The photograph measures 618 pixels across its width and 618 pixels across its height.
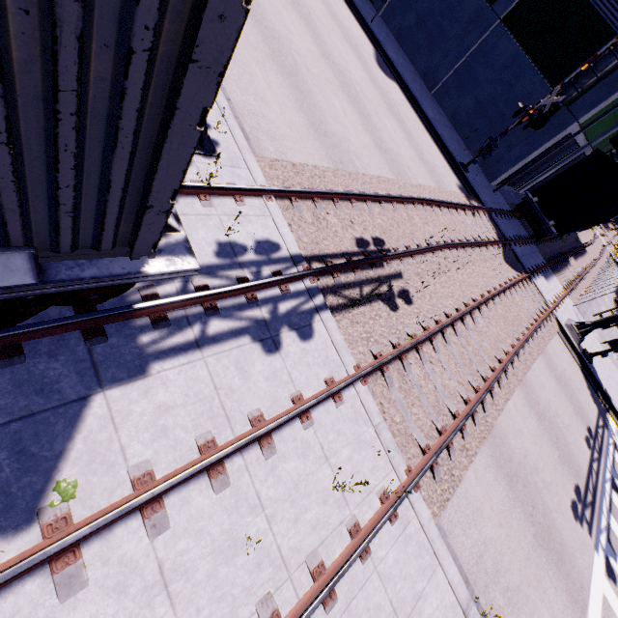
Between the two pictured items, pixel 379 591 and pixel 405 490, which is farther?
pixel 405 490

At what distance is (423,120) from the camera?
18531 mm

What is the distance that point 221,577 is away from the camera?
11.5ft

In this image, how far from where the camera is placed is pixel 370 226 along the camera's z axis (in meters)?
9.13

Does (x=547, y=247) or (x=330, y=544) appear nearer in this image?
(x=330, y=544)

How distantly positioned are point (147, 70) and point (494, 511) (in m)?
9.55

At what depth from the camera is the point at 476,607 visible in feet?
18.3

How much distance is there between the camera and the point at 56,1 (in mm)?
1220

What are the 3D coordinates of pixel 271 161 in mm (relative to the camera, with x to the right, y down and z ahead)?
(-933, -3695, 7754)

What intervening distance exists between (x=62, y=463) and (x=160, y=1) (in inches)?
154

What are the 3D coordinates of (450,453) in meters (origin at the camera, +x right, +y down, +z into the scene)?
(3.08, 3.14, 6.73)

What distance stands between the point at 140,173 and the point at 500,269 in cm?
1601

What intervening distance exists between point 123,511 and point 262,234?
4.82 meters

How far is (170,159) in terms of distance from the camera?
2084 mm

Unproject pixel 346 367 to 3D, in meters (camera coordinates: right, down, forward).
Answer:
(0.72, 1.13, 5.96)

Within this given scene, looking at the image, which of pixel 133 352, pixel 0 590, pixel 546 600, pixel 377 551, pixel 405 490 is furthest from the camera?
pixel 546 600

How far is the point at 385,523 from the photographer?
5020 mm

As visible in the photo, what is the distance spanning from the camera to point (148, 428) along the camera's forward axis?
371cm

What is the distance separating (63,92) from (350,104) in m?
13.9

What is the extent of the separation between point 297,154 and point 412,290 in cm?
515

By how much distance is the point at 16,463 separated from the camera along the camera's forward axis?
2.97 m

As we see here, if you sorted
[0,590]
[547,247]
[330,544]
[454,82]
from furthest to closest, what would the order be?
1. [547,247]
2. [454,82]
3. [330,544]
4. [0,590]

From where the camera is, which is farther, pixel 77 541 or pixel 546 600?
pixel 546 600
